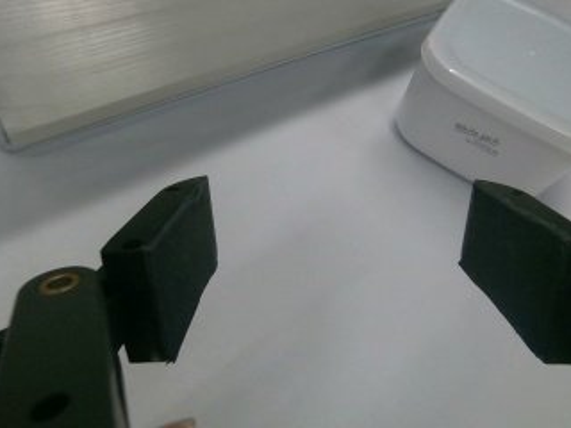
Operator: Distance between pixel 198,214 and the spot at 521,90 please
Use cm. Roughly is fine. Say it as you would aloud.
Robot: eighteen centimetres
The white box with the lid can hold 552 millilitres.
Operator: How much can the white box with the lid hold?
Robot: The white box with the lid can hold 552 millilitres.
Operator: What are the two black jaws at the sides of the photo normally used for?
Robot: Gripping and picking up objects
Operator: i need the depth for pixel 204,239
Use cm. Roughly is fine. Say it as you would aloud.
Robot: ten centimetres
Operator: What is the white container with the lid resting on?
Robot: A plain white surface
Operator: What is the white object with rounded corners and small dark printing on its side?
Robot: A lidded container
